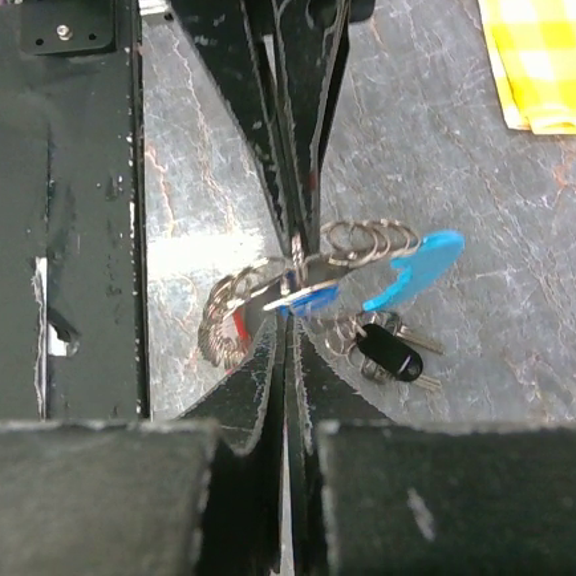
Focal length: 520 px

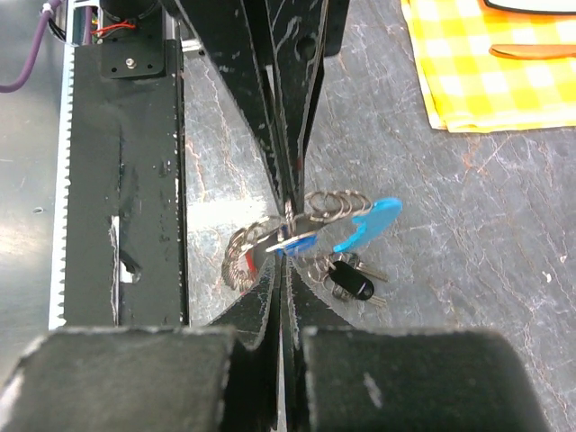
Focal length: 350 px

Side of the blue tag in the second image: right.
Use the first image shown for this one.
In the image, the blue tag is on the right.
